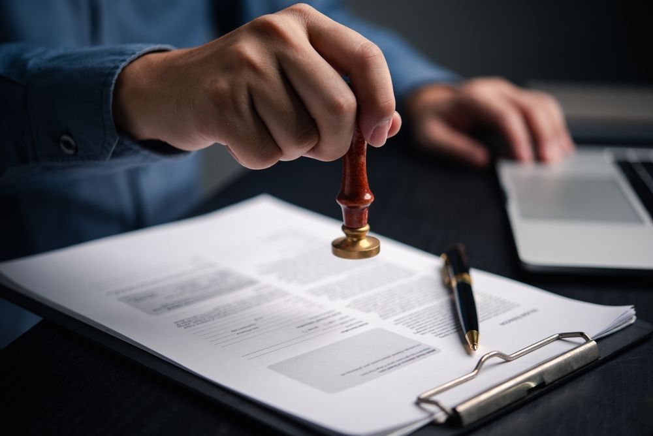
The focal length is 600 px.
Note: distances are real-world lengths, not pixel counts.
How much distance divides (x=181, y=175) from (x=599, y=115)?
2.52 feet

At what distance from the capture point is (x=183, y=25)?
3.30ft

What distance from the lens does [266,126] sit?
0.42 m

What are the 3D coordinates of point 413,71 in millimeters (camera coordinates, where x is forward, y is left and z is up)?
(1093, -160, 269)

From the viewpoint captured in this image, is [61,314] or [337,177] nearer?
[61,314]

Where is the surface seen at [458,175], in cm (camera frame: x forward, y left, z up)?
(89, -20, 6)

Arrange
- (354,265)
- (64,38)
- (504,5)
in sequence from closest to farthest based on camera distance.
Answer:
(354,265) < (64,38) < (504,5)

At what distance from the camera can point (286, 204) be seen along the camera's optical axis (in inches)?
28.4

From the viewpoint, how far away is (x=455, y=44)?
162 centimetres

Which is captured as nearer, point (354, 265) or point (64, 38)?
point (354, 265)

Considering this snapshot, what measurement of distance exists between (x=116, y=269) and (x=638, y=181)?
25.5 inches

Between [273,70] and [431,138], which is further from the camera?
[431,138]

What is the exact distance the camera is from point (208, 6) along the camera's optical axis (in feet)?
3.68

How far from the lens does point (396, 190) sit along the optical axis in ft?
2.64

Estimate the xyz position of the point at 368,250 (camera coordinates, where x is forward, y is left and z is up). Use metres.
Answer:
(0.44, -0.03, -0.02)

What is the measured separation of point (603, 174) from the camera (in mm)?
807

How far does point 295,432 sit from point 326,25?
277mm

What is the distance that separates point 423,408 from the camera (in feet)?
1.07

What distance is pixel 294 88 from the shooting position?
41 centimetres

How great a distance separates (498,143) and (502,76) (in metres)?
0.75

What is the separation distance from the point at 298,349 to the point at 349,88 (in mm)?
180

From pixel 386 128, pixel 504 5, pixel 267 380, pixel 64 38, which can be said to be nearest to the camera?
pixel 267 380

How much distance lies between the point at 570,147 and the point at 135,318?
2.44 ft
